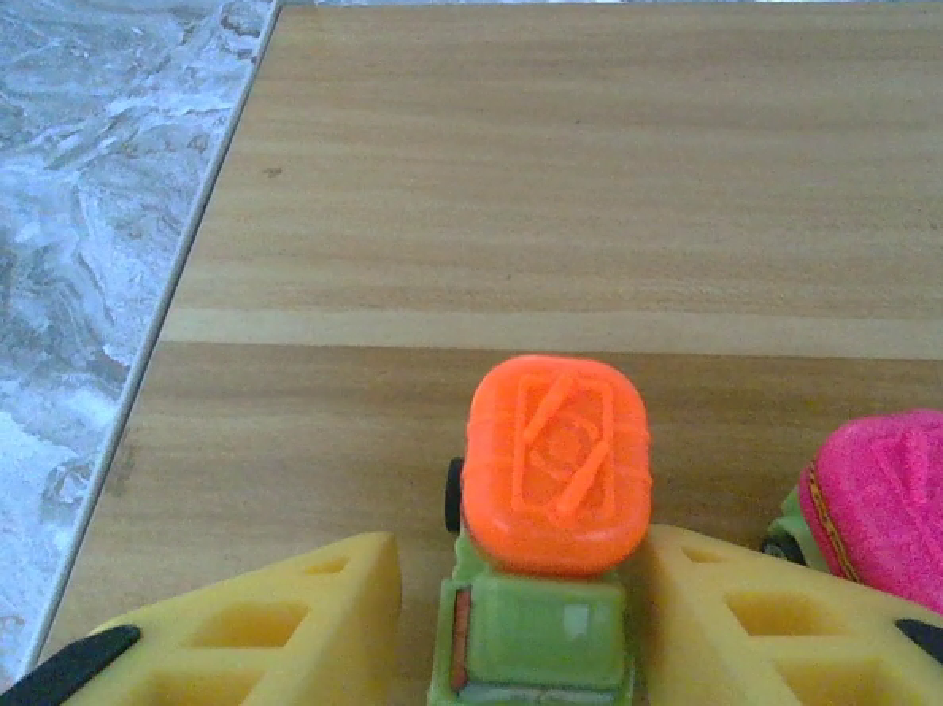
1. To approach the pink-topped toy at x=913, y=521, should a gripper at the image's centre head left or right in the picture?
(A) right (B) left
(A)
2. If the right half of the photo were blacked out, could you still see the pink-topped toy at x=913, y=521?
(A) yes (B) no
(B)
